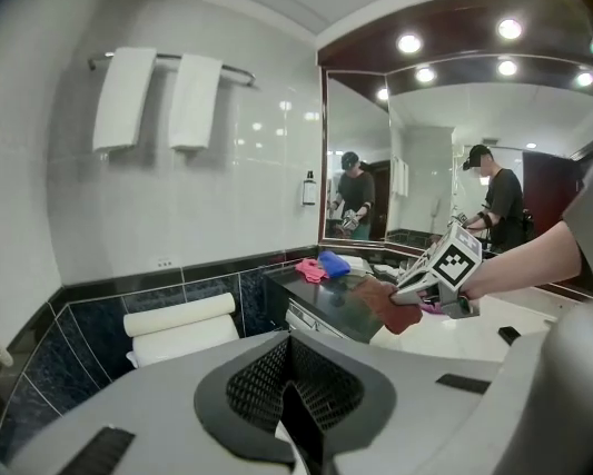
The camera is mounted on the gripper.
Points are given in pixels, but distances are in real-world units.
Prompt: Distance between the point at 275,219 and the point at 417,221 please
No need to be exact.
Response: 1.60 meters

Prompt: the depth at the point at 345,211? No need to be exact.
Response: 0.92 meters

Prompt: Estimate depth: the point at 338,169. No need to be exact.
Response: 0.88 meters

